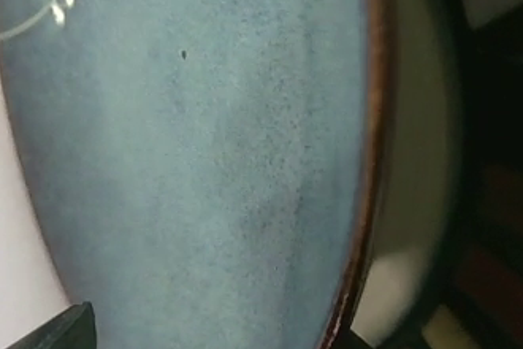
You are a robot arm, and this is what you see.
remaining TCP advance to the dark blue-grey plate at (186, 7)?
Roughly 2.1 in

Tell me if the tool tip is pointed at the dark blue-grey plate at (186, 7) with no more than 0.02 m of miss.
No

